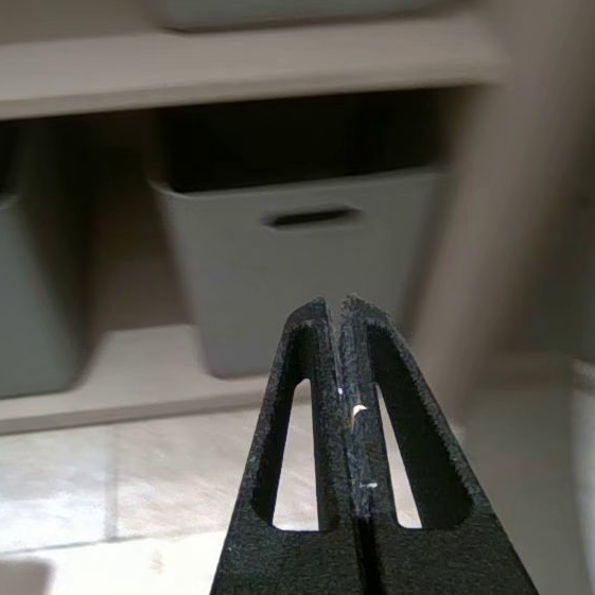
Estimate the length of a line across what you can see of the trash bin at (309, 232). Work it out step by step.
Real size: about 22.5 cm
Edges: (171, 244), (428, 222)
Size in the image = sqrt((428 - 171)^2 + (244 - 222)^2) = 258 px
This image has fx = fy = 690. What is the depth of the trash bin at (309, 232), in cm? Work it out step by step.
Distance = focal length * real size / size in the image = 690 * 22.5 / 258 = 60.2 cm
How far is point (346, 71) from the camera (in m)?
0.476
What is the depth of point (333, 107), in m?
0.738
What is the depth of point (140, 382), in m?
0.784
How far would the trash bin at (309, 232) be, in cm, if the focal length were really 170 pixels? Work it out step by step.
Distance = focal length * real size / size in the image = 170 * 22.5 / 258 = 14.8 cm
